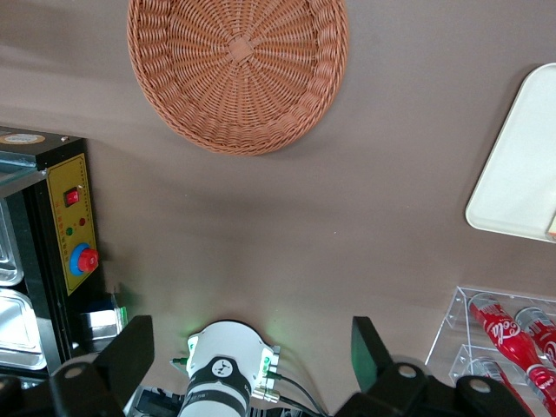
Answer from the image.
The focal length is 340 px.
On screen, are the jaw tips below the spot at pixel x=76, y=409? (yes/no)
No.
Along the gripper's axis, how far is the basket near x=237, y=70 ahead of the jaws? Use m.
In the pointing direction, the distance still to close between the jaws and the basket near x=237, y=70 is 0.375 m.
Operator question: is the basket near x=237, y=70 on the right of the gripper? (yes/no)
no
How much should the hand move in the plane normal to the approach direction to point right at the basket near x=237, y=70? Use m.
To line the gripper up with the basket near x=237, y=70 in its own frame, it should move 0.049 m to the left and 0.205 m up.
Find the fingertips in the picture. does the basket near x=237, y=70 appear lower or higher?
The basket near x=237, y=70 is higher in the picture.
